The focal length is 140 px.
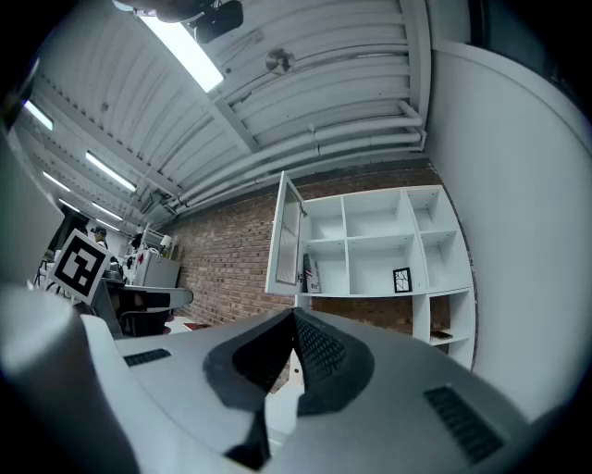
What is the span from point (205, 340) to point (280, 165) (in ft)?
5.065

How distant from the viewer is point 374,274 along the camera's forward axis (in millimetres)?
846

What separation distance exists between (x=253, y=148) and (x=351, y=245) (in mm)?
1473

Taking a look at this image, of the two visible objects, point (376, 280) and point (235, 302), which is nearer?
point (376, 280)

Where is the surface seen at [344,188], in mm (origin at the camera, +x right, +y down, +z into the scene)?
(466, -489, 1262)

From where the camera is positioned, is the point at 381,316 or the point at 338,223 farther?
the point at 338,223

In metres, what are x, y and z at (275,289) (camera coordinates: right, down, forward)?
(-0.086, 0.205, 0.547)

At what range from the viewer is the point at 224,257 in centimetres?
149.5

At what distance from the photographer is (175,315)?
1.483 metres

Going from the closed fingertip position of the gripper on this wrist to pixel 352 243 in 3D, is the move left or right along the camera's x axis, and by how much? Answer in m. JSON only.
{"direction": "right", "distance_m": 0.353}

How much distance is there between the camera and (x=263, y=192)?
5.524 ft

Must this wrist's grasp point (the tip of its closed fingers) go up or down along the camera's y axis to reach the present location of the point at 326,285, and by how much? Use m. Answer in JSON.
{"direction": "down", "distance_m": 0.268}

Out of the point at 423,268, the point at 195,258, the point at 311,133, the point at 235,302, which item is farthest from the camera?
the point at 195,258

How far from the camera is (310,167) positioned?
4.492ft

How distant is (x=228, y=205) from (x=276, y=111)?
135.7 centimetres

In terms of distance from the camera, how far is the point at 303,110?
1121mm

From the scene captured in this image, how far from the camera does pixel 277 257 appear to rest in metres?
0.593

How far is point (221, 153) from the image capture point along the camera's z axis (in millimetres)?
1574

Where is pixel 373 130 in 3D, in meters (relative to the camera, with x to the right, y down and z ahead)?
(0.697, -0.979, 0.982)

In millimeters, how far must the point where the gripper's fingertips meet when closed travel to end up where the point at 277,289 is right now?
483

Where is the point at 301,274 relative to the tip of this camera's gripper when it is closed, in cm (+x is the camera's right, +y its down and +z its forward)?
(3.6, 15.7, 70.4)

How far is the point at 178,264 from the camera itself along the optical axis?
5.819 feet

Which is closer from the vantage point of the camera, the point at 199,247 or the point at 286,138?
the point at 286,138

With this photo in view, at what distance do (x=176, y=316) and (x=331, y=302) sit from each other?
2.133 metres

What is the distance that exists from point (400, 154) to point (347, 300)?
1.542m

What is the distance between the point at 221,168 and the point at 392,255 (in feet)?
7.638

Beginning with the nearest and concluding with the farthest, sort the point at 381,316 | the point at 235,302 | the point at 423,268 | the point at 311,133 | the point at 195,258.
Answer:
1. the point at 423,268
2. the point at 381,316
3. the point at 311,133
4. the point at 235,302
5. the point at 195,258
